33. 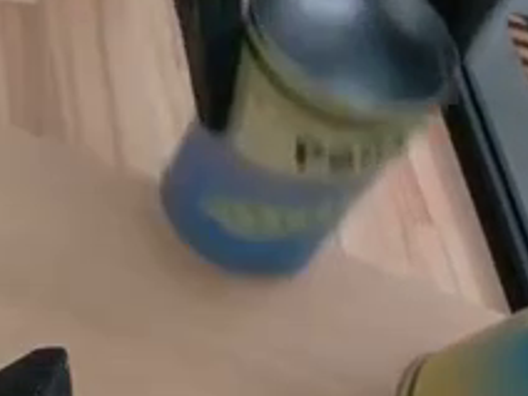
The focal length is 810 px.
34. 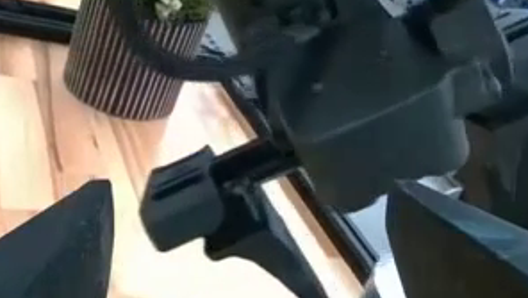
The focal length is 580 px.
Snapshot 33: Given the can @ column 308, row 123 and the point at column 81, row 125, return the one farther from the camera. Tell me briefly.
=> That's the point at column 81, row 125.
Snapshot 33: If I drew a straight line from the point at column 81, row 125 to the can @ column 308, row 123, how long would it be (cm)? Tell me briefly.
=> Just about 16.7 centimeters.
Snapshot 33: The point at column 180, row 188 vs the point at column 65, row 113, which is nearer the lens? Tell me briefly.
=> I'd say the point at column 180, row 188.
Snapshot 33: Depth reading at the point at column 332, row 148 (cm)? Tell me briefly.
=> Its depth is about 25.8 centimeters.
